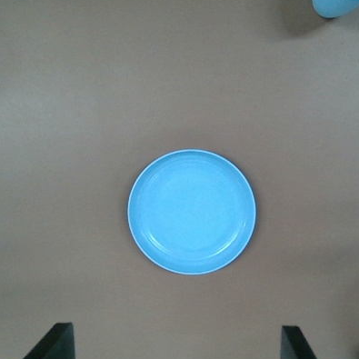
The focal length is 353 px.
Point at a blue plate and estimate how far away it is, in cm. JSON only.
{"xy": [192, 212], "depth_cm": 55.7}
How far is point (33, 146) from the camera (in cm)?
54.8
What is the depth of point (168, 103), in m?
0.536
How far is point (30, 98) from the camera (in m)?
0.535
